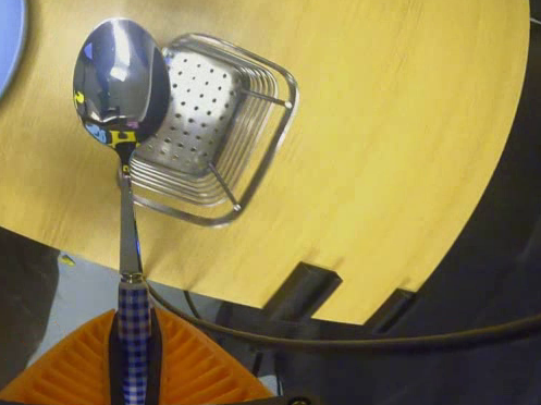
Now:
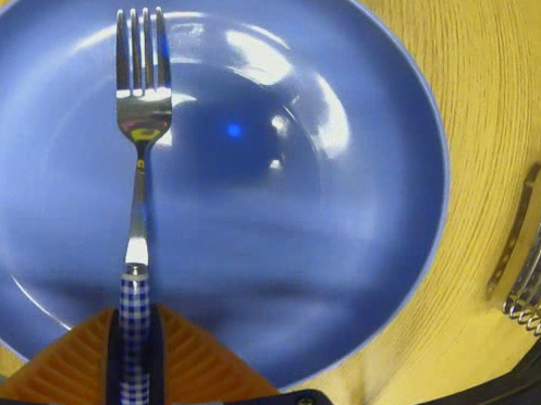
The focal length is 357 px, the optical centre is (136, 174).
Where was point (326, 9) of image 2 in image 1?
out of view
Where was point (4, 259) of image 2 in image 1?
out of view
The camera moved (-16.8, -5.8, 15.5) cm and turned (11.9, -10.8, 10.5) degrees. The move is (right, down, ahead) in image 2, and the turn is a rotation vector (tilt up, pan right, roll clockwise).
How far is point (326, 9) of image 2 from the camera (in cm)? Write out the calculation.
Same point in image 1: out of view, so can't triangulate
Depth by eye: about 10.3 cm
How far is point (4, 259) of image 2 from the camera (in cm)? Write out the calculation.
Same point in image 1: out of view, so can't triangulate
Depth by eye: about 15.3 cm
